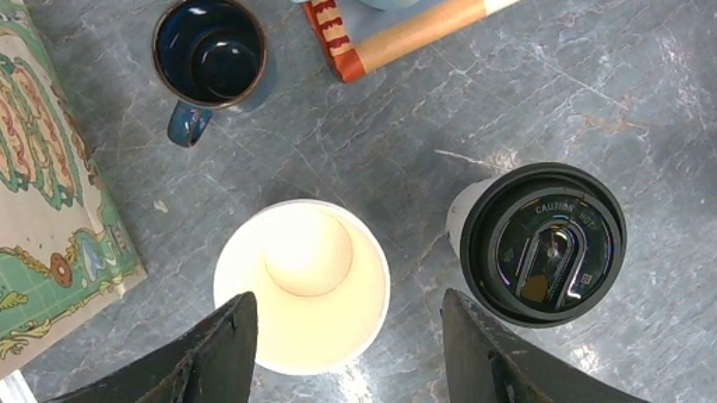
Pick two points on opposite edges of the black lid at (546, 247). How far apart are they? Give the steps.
Physical size ~ 8.3 cm
Endpoints: (488, 189), (599, 300)
Apparent size = sqrt((599 - 488)**2 + (300 - 189)**2) = 157 px
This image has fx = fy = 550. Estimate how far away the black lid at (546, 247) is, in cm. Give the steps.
Distance = focal length * physical size / apparent size = 550 * 8.3 / 157 = 29.1 cm
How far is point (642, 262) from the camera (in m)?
0.415
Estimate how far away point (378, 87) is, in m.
0.388
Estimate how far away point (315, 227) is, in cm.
38.1
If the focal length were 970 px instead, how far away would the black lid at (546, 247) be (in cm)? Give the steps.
Distance = focal length * physical size / apparent size = 970 * 8.3 / 157 = 51.3 cm
